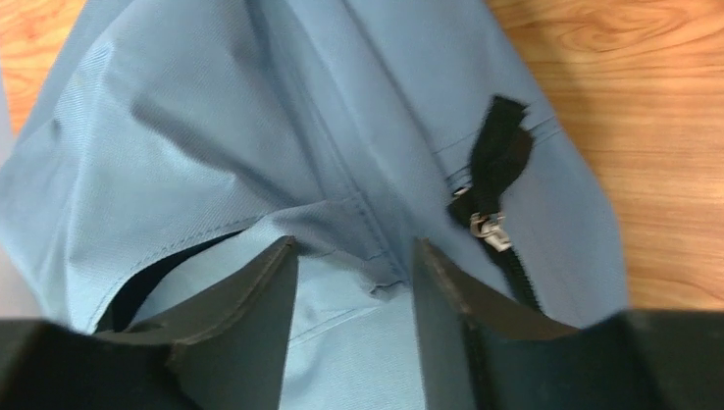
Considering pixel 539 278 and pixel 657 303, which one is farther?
pixel 657 303

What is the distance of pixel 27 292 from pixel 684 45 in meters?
0.83

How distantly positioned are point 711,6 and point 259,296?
0.20m

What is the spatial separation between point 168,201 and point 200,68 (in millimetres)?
54

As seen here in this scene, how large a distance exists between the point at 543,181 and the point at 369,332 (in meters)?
0.09

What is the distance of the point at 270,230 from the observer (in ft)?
0.49

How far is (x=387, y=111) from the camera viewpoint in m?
0.16

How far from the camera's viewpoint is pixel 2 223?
22.4 cm

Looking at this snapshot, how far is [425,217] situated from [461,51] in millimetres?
70

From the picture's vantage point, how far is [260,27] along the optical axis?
0.573 ft

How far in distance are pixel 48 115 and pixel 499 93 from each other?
0.24m

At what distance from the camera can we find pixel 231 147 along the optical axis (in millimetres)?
162

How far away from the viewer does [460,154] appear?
0.16 metres

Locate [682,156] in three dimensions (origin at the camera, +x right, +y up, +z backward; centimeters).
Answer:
(13.5, 2.0, -17.7)

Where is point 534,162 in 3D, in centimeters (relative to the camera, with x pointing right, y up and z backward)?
(6.9, 1.7, -17.0)

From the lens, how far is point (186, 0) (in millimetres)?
167

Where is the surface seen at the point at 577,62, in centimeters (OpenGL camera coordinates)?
(9.8, 6.5, -19.1)

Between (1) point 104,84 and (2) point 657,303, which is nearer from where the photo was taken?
(1) point 104,84

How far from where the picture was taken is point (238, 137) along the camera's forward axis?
163 mm

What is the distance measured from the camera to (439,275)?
0.10 m
